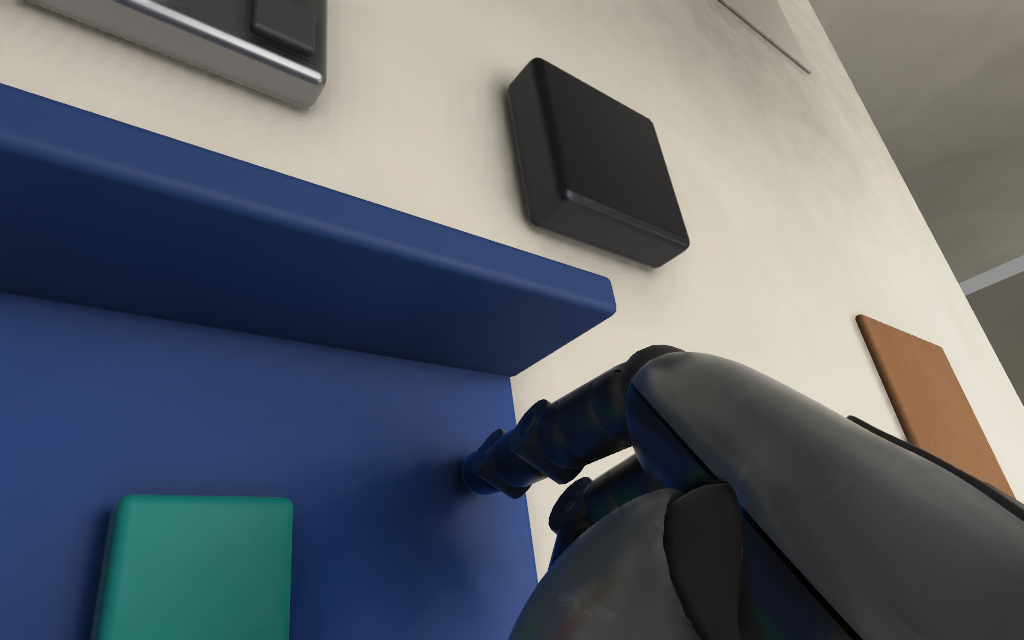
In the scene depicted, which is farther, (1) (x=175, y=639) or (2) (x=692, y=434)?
(1) (x=175, y=639)

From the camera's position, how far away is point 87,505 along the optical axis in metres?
0.146

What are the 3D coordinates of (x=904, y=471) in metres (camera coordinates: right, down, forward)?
(0.045, 0.017, 0.072)

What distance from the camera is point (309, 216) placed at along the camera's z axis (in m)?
0.146

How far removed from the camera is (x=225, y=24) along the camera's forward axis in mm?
224

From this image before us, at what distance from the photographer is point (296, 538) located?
171mm

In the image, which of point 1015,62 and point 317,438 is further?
point 1015,62

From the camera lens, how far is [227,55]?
227mm

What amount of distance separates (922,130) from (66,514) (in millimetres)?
2633

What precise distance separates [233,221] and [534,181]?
19.5 centimetres

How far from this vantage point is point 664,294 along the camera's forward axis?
1.200ft

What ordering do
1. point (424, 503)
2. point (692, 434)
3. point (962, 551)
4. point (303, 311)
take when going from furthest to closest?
point (424, 503) > point (303, 311) > point (692, 434) > point (962, 551)

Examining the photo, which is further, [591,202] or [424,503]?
[591,202]

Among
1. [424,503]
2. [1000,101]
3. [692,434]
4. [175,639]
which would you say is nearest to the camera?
[692,434]

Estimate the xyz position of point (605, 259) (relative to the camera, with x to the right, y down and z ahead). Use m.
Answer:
(0.052, -0.033, 0.344)

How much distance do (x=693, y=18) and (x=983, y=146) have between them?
90.00 inches

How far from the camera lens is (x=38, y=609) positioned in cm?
13.3

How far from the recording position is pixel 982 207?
2.676m

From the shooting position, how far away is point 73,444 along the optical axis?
149 mm

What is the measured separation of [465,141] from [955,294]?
781 millimetres

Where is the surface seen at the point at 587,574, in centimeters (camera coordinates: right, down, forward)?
(1.0, 3.5, 8.6)

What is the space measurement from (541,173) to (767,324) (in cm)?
21.7

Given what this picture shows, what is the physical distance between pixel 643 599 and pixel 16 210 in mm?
141
